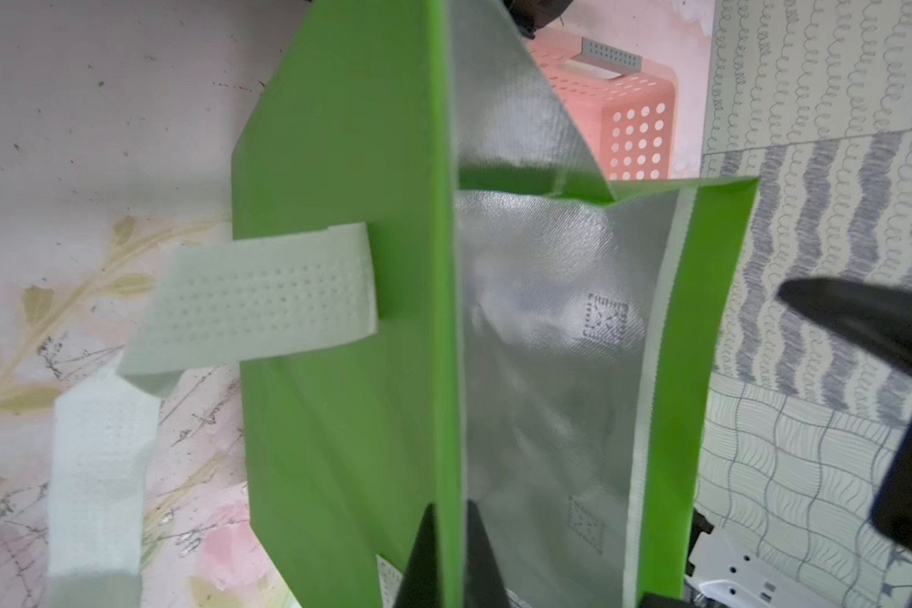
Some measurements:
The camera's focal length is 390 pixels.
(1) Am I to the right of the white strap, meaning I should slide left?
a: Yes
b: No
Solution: a
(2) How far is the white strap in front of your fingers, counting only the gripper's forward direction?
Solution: 1.1 centimetres
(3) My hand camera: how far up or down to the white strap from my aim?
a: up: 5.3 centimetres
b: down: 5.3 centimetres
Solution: a
